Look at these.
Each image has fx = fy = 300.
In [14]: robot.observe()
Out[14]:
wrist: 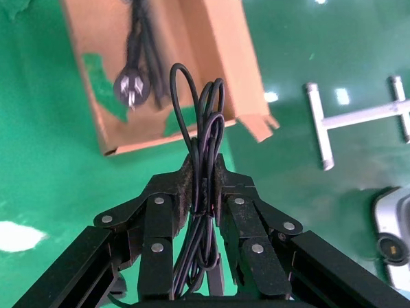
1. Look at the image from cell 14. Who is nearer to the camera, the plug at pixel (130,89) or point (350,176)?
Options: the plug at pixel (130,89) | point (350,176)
the plug at pixel (130,89)
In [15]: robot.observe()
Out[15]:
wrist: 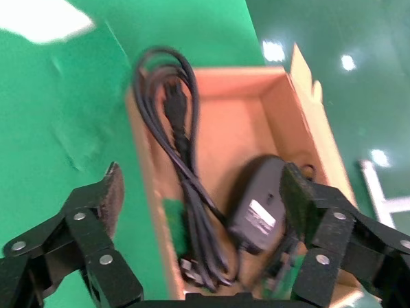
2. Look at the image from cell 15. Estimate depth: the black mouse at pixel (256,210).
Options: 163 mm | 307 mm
307 mm
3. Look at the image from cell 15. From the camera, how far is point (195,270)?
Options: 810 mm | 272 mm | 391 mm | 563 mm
272 mm
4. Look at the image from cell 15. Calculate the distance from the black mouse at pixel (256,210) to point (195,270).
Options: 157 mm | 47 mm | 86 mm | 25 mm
86 mm
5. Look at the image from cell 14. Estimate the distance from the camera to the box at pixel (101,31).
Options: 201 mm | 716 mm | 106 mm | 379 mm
379 mm
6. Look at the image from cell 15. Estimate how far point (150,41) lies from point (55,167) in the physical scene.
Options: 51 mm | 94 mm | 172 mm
172 mm
